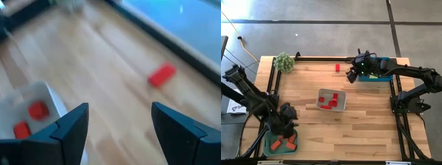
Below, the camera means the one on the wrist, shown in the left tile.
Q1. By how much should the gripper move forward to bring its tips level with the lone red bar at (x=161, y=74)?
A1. Around 22.4 centimetres forward.

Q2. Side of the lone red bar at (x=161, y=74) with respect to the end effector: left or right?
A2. The lone red bar at (x=161, y=74)? right.

